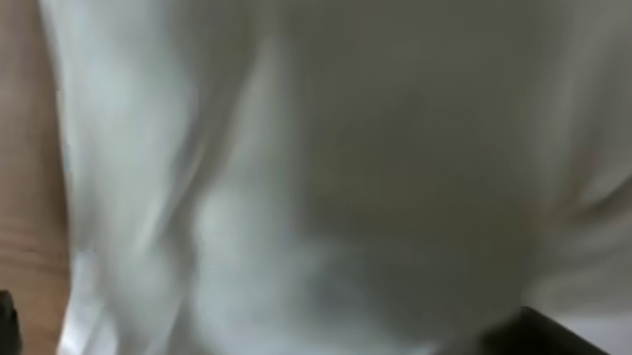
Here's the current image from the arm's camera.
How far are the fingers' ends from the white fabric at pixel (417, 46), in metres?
~0.055 m.
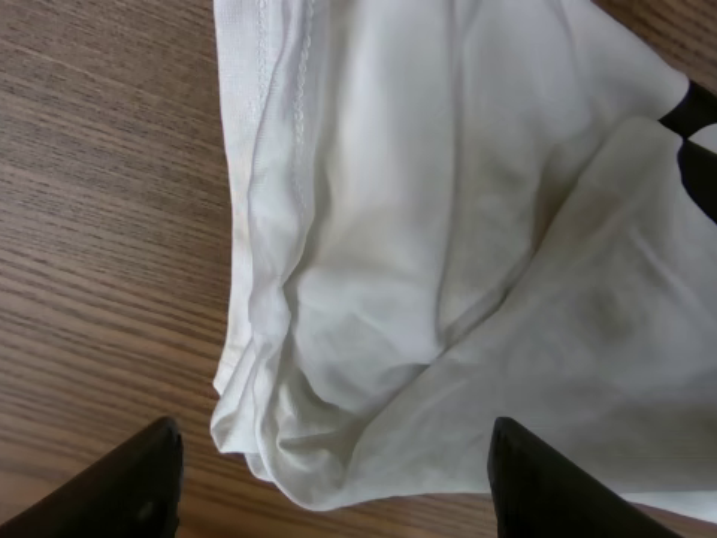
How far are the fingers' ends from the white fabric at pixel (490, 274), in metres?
~0.082 m.
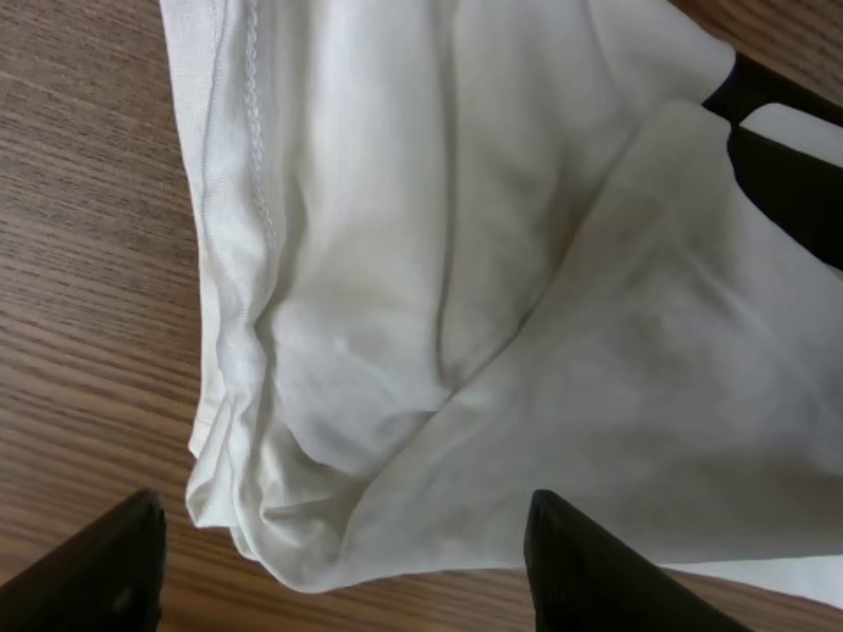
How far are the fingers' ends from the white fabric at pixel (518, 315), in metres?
~0.086 m.
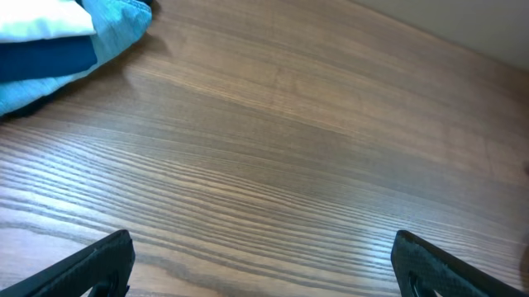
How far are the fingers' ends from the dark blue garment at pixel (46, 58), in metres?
~0.335 m.
